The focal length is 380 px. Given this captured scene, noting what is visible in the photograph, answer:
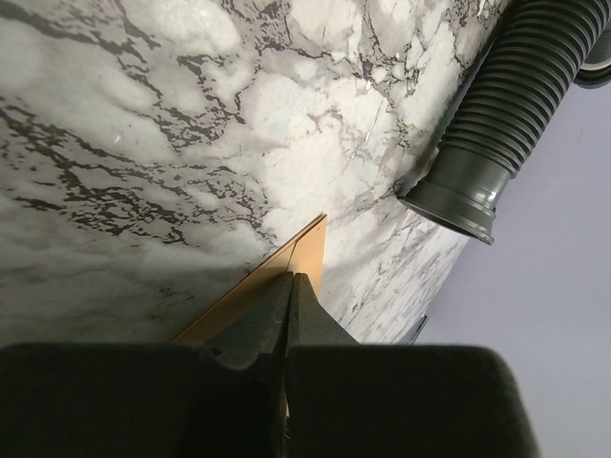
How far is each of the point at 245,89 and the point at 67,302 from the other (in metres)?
0.06

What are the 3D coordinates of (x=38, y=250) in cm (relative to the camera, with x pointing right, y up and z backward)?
(-4.8, -0.3, -6.5)

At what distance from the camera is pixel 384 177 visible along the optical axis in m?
0.18

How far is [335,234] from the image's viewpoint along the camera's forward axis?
171mm

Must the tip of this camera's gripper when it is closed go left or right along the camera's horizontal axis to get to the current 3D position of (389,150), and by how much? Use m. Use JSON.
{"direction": "right", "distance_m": 0.043}

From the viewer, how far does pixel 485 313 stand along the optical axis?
31.86 inches

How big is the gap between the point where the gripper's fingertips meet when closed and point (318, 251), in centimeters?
2.0

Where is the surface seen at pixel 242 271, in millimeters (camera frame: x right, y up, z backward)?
(-22, -12, -123)

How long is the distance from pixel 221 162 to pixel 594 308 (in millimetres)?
852

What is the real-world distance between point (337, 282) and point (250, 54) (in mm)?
151

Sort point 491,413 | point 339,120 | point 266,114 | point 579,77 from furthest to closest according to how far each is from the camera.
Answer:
point 579,77 → point 339,120 → point 266,114 → point 491,413

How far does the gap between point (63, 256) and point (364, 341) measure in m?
0.35

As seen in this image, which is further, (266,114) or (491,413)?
(266,114)

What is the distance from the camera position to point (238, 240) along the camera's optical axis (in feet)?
0.37

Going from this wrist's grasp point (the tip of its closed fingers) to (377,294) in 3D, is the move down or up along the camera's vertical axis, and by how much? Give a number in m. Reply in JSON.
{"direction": "down", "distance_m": 0.033}

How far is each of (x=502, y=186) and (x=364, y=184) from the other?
0.08m

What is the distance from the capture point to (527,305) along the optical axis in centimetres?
76.5

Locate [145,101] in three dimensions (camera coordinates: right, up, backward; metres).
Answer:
(-0.029, 0.024, -0.067)

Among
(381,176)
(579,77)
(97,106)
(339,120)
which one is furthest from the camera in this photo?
(579,77)

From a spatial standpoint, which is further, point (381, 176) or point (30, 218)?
point (381, 176)

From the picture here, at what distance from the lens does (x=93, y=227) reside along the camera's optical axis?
7.1cm

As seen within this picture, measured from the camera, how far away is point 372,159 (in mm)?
162

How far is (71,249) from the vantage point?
0.07 meters

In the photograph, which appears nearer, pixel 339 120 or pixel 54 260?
pixel 54 260

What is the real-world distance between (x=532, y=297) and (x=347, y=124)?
787mm

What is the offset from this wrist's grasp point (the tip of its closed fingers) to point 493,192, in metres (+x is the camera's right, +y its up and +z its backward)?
(0.103, 0.040, -0.046)

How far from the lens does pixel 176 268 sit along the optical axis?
0.317 feet
